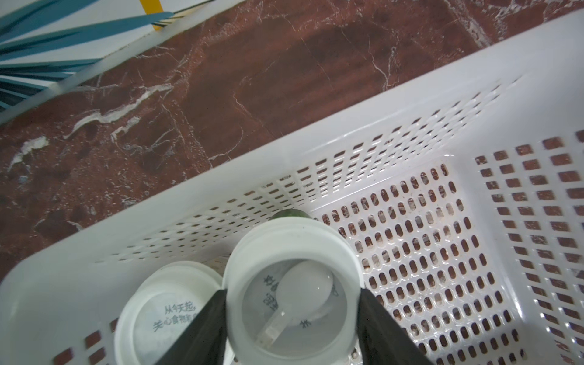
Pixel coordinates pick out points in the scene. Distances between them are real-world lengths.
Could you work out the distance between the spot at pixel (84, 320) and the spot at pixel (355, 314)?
16.3 cm
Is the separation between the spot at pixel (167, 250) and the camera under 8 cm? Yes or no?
No
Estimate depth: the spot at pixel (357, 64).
19.9 cm
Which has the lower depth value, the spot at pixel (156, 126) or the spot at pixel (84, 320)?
The spot at pixel (84, 320)
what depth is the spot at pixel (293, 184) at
12.5 cm
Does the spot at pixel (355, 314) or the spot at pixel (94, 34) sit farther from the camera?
The spot at pixel (94, 34)
